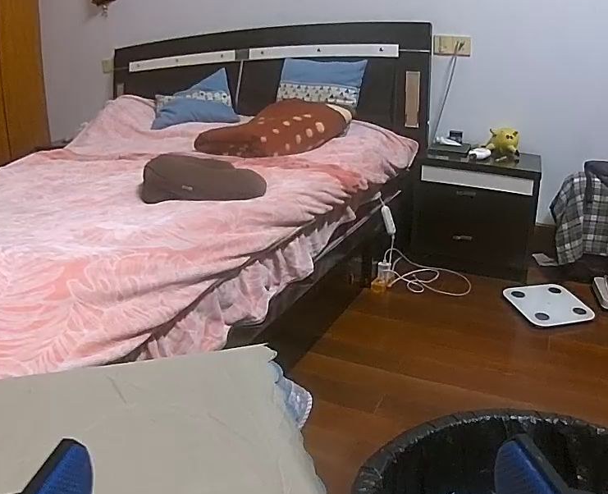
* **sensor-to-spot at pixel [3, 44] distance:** 2.88 metres
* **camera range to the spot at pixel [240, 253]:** 1.12 metres
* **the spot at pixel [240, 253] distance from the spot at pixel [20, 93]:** 2.98 metres
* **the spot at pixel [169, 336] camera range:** 0.91 metres
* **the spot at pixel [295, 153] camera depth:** 1.79 metres
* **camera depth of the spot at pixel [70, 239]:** 0.94 metres
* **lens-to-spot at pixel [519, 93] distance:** 2.00 metres
